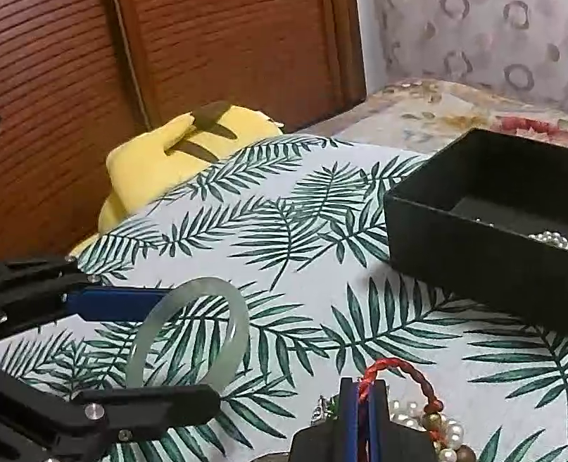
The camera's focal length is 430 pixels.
Q: Need the closer of the floral bed at x=540, y=121 and the surface at x=531, y=18 to the camera. Tell me briefly.
A: Going with the floral bed at x=540, y=121.
Q: So how far away from us is the surface at x=484, y=336 in this picture? Tell me briefly.
A: Close to 8.4 inches.
Q: What is the depth value of the surface at x=87, y=188? Tell me briefly.
A: Estimated at 36.5 inches.
